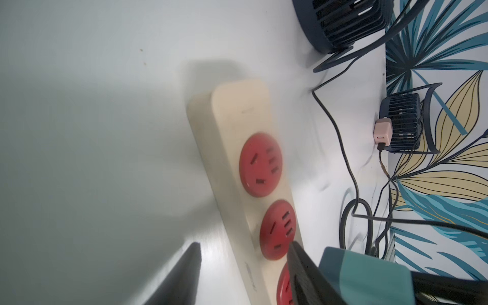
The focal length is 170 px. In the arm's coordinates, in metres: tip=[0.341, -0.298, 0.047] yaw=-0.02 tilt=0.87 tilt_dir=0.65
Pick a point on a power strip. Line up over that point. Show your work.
Power strip: at (229, 115)
Going straight down, the gripper lands at: (215, 231)
Error right in the image ≈ -0.011 m (as if seen from straight overhead; perspective puts the point's pixel right of the landing spot)
Error up in the image ≈ 0.068 m
Image right, in the arm's axes = (cos(yaw), sin(yaw)) = (cos(-0.02), sin(-0.02)) = (1.000, -0.020)
Image up, in the arm's axes = (-sin(yaw), cos(yaw)) = (0.020, 1.000)
Move = error right × image right + error up × image up = -0.011 × (1.000, -0.020) + 0.068 × (0.020, 1.000) = (-0.010, 0.068) m
Goal = tip + move = (0.341, -0.298) + (-0.010, 0.068) = (0.331, -0.230) m
Length of the move = √((-0.010)² + 0.068²) = 0.069 m
Lined up before moving (within 0.02 m)? 0.069 ≥ 0.02, so no
